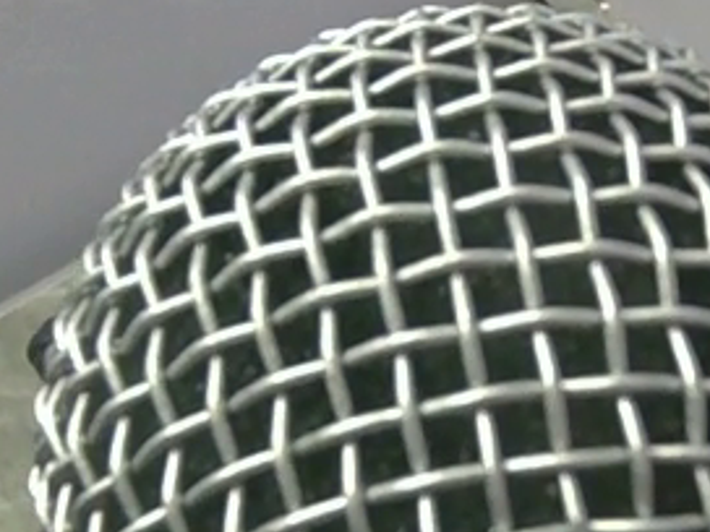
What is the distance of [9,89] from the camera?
0.644 metres

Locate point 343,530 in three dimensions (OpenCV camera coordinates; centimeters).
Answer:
(0.0, 1.2, 5.2)

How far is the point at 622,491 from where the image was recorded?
49mm

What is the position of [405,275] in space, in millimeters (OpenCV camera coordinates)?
(3, 0, 54)

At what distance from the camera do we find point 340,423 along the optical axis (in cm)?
5.2

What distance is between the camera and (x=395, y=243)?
55 mm

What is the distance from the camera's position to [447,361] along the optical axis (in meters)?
0.052

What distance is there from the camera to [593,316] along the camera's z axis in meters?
0.051

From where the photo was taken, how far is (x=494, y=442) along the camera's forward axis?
0.051 meters

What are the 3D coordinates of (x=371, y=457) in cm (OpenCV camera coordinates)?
(0.1, 0.9, 5.2)

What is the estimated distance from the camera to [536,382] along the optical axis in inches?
2.00

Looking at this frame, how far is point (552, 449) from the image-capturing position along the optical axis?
5.0cm
